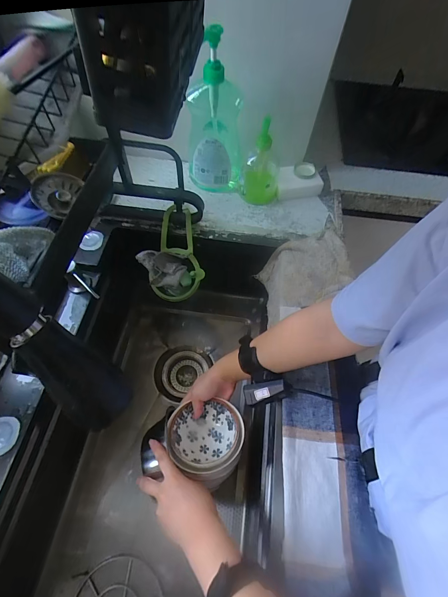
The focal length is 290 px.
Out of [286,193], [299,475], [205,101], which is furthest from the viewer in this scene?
[286,193]

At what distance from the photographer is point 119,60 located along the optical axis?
0.150 metres

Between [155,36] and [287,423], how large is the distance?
17.50 inches

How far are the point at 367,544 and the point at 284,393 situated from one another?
7.64 inches

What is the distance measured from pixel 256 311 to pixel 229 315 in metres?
0.070

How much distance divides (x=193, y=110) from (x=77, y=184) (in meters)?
0.268

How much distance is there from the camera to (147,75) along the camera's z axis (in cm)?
16.0

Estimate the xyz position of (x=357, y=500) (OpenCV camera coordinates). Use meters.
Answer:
(0.173, 0.263, 0.380)

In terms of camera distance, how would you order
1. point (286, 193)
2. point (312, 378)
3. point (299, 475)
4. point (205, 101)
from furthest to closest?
point (286, 193), point (205, 101), point (312, 378), point (299, 475)

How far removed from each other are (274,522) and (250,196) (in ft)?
1.886

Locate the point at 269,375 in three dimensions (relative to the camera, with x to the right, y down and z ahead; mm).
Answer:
(69, 116, 444)

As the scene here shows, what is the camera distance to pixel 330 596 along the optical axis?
1.052 feet

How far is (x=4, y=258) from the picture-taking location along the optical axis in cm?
31.7

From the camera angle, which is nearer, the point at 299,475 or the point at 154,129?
the point at 154,129

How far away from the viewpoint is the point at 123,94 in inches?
6.52

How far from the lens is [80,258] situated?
0.578 metres

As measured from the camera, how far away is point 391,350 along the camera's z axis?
280 millimetres

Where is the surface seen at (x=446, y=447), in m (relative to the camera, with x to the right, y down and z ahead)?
(0.159, 0.107, 0.210)

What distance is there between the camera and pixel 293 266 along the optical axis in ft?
1.902

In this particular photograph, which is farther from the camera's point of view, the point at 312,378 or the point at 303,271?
the point at 303,271

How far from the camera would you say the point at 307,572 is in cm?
34.4

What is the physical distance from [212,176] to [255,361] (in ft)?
1.380

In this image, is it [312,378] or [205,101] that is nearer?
[312,378]
